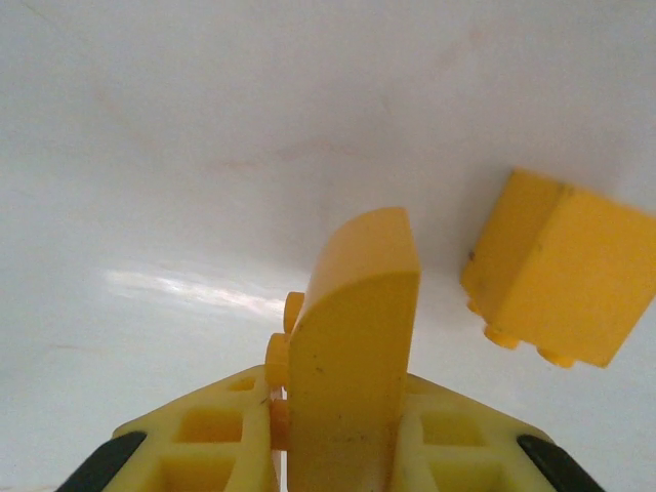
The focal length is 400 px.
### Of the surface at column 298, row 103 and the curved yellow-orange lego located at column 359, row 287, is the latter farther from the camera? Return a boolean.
false

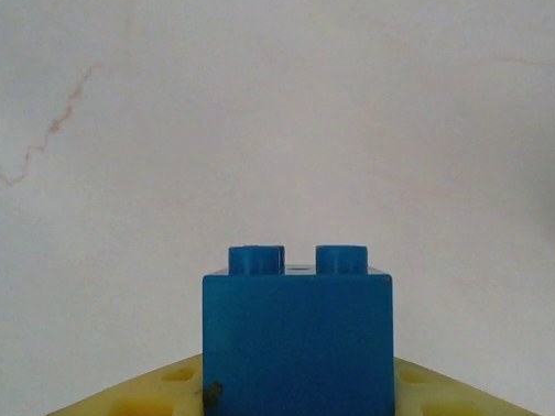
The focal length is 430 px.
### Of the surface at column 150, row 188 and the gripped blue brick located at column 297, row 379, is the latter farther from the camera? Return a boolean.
false

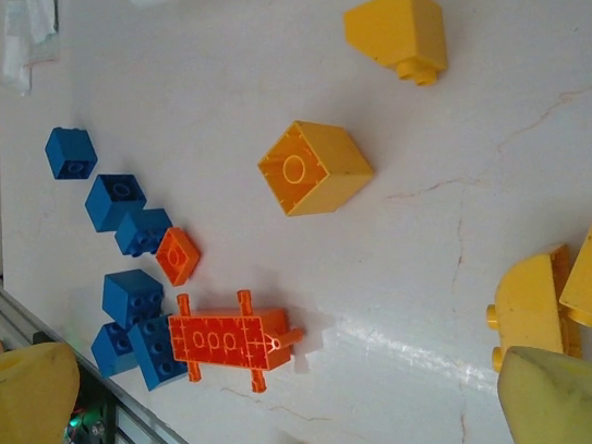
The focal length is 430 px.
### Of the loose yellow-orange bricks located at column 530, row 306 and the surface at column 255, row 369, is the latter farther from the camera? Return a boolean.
true

